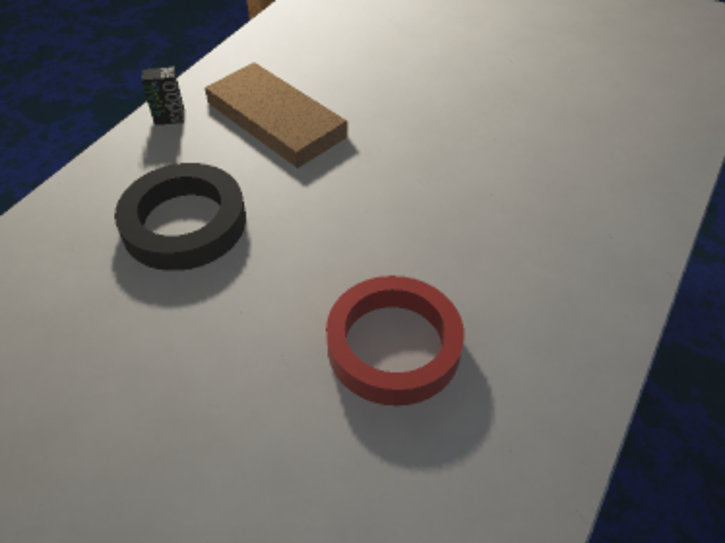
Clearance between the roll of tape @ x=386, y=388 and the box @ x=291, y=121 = 0.175 m
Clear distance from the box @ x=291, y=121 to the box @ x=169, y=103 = 0.027 m
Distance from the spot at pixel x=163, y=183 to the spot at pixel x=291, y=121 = 0.147 m
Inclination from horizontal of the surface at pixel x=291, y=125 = 0 degrees
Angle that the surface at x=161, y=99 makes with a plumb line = 0 degrees
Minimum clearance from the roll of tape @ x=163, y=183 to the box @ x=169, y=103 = 0.095 m
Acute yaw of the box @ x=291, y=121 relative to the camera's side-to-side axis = 46 degrees
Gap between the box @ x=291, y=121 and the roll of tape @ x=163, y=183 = 0.067 m
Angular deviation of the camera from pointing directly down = 40 degrees
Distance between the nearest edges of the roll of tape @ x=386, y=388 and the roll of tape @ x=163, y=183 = 0.123 m
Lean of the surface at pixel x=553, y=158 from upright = 90 degrees
